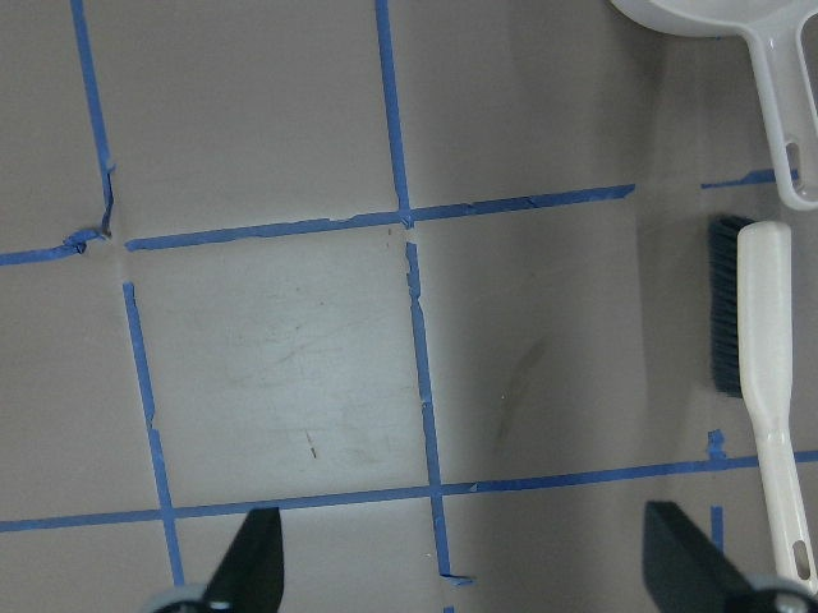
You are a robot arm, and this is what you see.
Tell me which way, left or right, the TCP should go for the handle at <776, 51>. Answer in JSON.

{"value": "right"}

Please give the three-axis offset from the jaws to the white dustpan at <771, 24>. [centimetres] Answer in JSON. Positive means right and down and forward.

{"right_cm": 22, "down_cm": -22, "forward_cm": 26}

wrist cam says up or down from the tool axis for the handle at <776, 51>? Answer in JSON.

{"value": "up"}

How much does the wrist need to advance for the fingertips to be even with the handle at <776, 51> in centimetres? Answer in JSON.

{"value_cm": 26}

